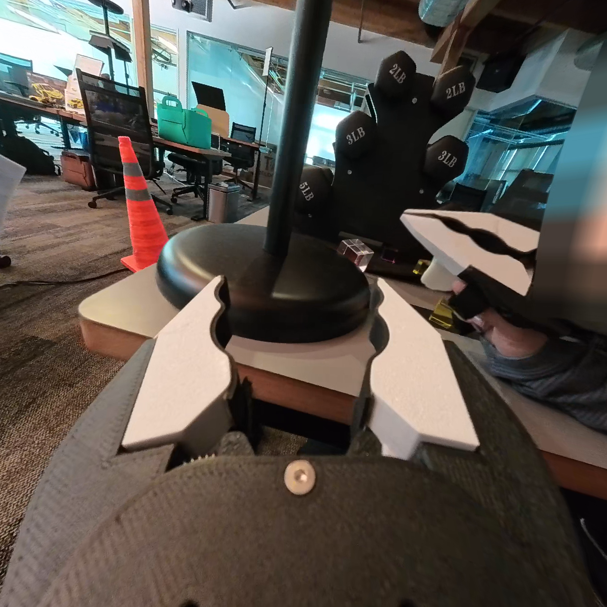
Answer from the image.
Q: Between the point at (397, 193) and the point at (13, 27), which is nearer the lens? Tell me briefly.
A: The closer one is the point at (397, 193).
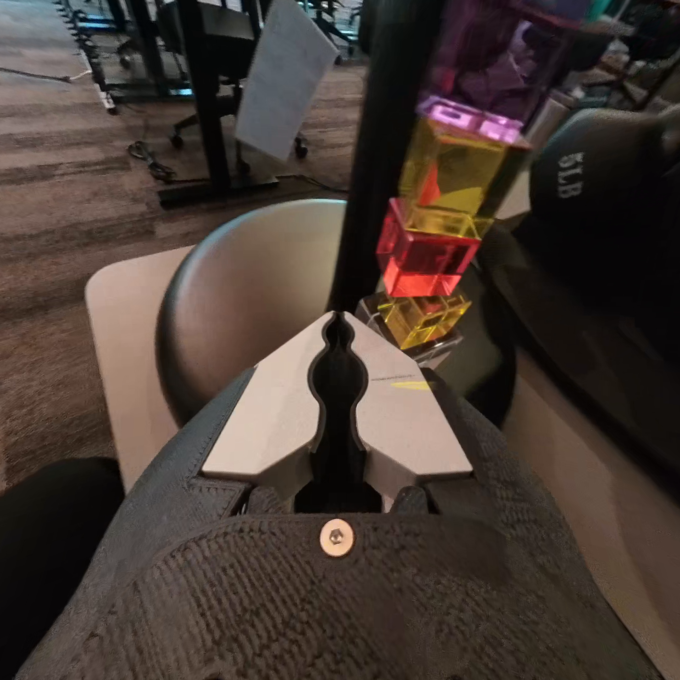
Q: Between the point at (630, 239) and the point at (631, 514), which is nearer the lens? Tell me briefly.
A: The closer one is the point at (631, 514).
